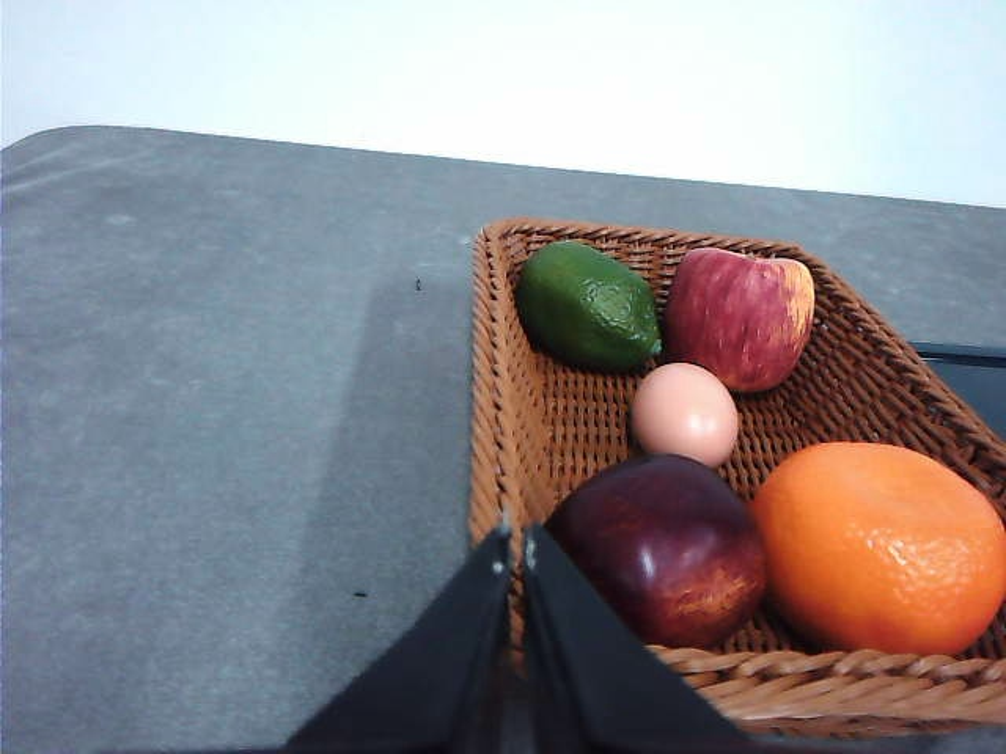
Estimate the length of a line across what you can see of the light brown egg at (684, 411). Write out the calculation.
Real size ≈ 4.4 cm
Opposite edges: (634, 400), (738, 424)
Size in pixels = √((738 - 634)² + (424 - 400)²) = 107 px
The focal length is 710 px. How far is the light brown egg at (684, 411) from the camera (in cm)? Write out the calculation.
Distance = focal length · real size / size in pixels = 710 · 4.4 / 107 = 29.2 cm
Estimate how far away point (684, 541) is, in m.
0.200
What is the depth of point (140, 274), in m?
0.435
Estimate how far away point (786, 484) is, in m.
0.237
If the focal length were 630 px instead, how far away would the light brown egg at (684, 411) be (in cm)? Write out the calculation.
Distance = focal length · real size / size in pixels = 630 · 4.4 / 107 = 25.9 cm
